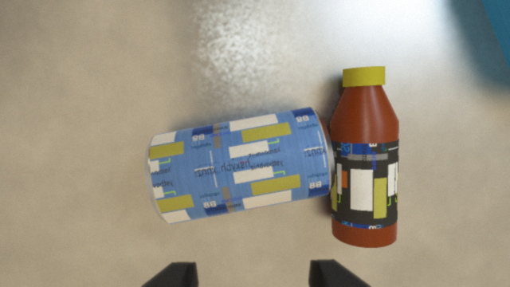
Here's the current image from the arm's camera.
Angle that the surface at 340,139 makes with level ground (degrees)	62
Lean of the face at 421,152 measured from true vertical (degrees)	90
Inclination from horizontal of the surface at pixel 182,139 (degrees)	58
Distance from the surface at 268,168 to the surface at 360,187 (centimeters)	7
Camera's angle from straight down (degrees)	9
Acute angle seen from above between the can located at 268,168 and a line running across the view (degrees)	10
